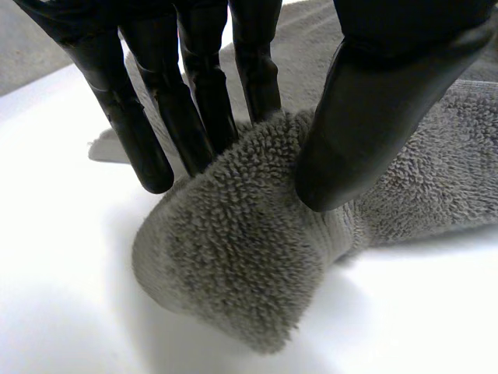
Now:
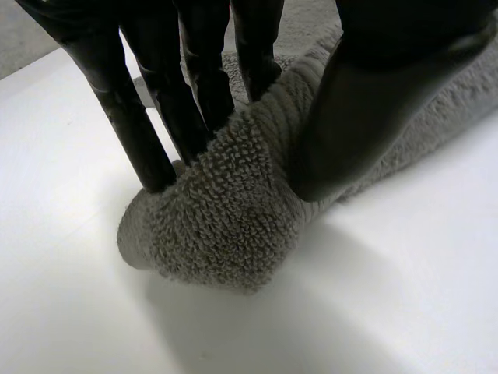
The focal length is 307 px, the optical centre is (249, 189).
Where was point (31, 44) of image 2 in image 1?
[11, 74]
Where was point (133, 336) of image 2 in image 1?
out of view
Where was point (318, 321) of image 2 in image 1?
out of view
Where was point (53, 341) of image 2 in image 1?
out of view
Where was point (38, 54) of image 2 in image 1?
[17, 84]
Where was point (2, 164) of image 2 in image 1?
out of view
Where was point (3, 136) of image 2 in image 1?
out of view
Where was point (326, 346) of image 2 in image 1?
out of view
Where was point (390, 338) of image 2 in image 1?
out of view
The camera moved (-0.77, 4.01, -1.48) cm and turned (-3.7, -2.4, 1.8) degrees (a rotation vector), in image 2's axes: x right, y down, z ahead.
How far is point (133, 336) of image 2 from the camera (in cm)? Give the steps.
In image 1: out of view, so can't triangulate
Depth ≈ 19.4 cm
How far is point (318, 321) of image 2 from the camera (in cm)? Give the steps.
In image 1: out of view, so can't triangulate
Depth ≈ 17.5 cm
